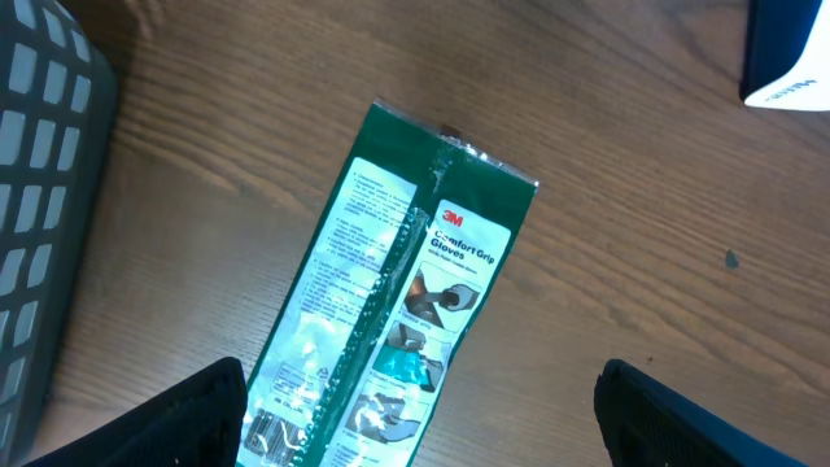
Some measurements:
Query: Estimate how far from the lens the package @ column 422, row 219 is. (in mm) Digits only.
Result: 306
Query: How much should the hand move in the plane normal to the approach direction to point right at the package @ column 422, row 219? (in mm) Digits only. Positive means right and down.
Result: (+3, +53)
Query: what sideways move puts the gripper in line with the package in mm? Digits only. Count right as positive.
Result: +3
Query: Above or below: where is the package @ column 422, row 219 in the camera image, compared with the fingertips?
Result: above
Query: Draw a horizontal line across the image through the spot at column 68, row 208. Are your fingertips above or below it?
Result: below
